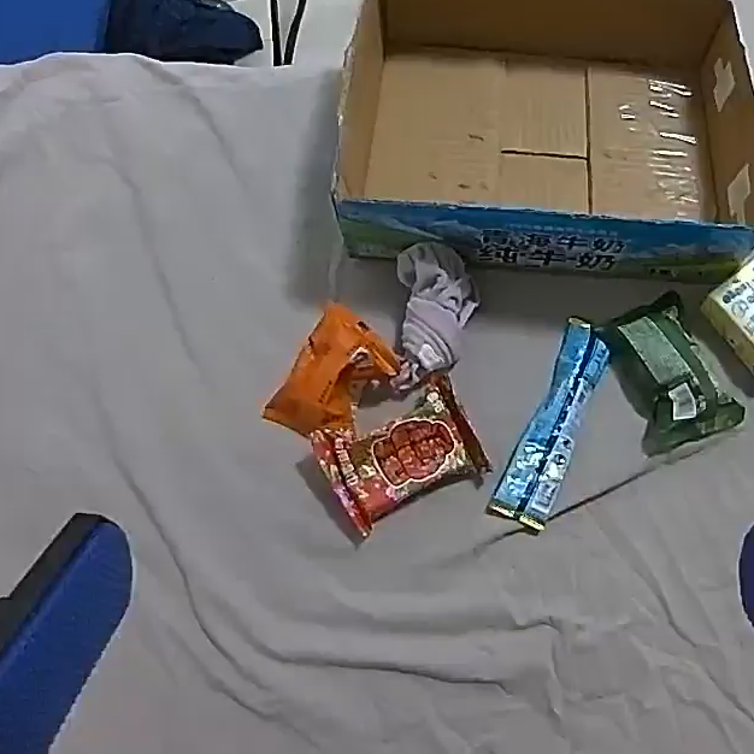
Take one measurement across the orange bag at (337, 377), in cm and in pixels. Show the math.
Physical size ≈ 9.4 cm
Edges: (303, 435), (368, 326)
Size in pixels = √((368 − 303)² + (435 − 326)²) = 127 px
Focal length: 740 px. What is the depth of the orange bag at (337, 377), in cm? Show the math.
Distance = focal length × physical size / size in pixels = 740 × 9.4 / 127 = 54.8 cm
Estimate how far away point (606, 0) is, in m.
0.620
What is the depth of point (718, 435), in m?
0.546
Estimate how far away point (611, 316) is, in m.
0.592
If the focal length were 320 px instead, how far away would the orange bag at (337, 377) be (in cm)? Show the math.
Distance = focal length × physical size / size in pixels = 320 × 9.4 / 127 = 23.7 cm
